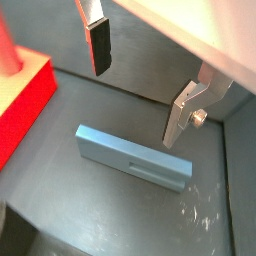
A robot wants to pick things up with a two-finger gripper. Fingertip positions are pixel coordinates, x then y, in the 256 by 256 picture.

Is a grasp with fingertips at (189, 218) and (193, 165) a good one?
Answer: No

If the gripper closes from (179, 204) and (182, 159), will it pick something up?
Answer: No

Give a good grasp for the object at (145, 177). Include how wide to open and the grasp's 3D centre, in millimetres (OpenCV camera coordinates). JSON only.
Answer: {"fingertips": [[119, 189], [131, 139]], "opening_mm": 62, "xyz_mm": [1, 37, 222]}

